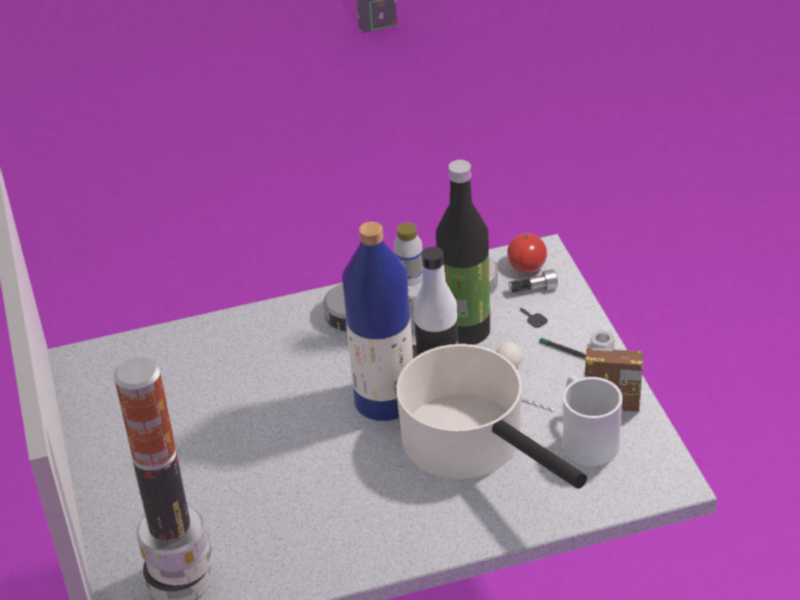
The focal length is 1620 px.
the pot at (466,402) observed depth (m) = 2.30
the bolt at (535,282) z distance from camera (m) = 2.47
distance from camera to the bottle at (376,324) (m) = 2.17
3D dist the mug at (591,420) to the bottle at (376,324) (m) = 0.31
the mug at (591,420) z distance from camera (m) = 2.15
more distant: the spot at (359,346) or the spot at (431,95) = spot at (431,95)
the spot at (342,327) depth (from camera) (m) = 2.43
